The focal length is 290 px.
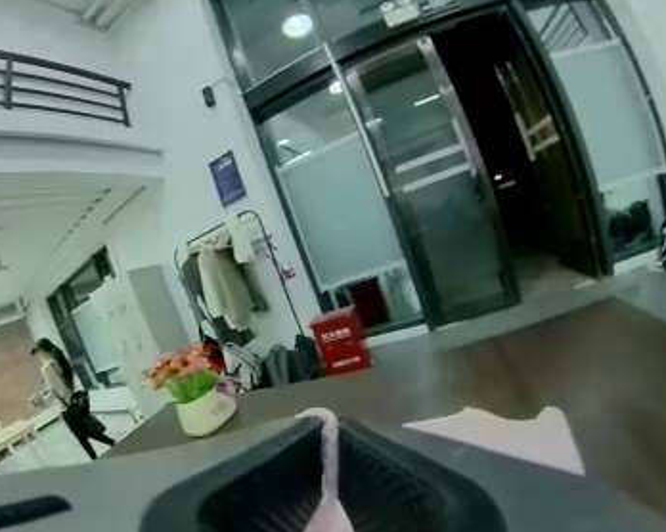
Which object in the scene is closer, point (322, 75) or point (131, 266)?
point (322, 75)

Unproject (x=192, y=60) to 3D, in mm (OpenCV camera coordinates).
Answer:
(-1392, -2075, 2397)

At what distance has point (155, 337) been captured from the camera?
8.682 ft

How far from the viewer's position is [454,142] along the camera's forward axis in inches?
85.74

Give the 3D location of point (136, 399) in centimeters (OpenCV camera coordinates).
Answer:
(-237.7, 159.1, 289.0)

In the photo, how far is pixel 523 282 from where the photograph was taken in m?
2.648

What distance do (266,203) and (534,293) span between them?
251.4cm

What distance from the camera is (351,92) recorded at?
2304 millimetres

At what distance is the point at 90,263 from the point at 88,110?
274.6 centimetres

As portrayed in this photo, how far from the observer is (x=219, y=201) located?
2.563 metres

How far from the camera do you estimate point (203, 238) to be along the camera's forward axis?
7.959ft

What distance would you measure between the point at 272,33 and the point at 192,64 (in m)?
0.870

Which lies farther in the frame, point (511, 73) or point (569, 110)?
point (511, 73)

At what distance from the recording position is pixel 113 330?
276.5 centimetres

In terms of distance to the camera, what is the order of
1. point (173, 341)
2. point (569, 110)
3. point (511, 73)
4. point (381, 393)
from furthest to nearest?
1. point (173, 341)
2. point (511, 73)
3. point (569, 110)
4. point (381, 393)

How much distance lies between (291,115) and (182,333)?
2.575 m

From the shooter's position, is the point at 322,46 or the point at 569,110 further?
the point at 322,46

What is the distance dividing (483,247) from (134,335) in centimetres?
351.2

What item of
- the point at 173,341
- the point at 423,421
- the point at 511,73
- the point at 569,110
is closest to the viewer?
the point at 423,421

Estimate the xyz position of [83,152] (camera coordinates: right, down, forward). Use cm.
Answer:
(-209.6, -98.7, 190.6)

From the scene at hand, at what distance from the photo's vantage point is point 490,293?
2320 mm

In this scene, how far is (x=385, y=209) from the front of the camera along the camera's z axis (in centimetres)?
249.0

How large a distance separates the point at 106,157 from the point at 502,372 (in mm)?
3082
